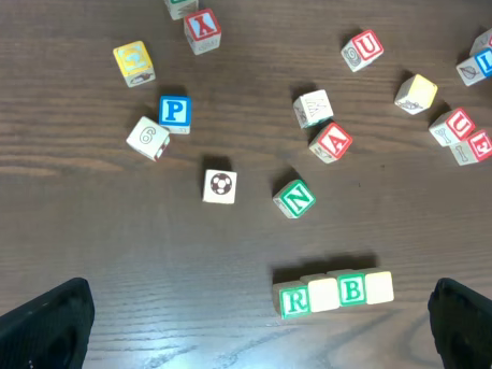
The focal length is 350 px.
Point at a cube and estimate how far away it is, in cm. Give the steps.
Position in the image: (364, 50)
Edge pixels: (353, 37), (370, 63)
Apparent size = sqrt((370 - 353)^2 + (63 - 37)^2) = 31 px
Real size: about 3.5 cm
Depth = focal length * real size / apparent size = 350 * 3.5 / 31 = 39.5 cm
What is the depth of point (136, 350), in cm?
33.6
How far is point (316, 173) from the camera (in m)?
0.392
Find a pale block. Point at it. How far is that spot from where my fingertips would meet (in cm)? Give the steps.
Where the fingertips would meet: at (254, 299), depth: about 9.5 cm
Pale block: at (220, 180), depth: about 34.0 cm
Ahead = object depth - fingertip depth = 34.0 - 9.5 = 24.5 cm
Right of the fingertips: about -3.5 cm
Down from the fingertips: about -2.9 cm
Straight-line distance = sqrt(ahead^2 + right^2 + down^2) = sqrt(24.5^2 + (-3.5)^2 + (-2.9)^2) = 24.9 cm
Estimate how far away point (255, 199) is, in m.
0.375
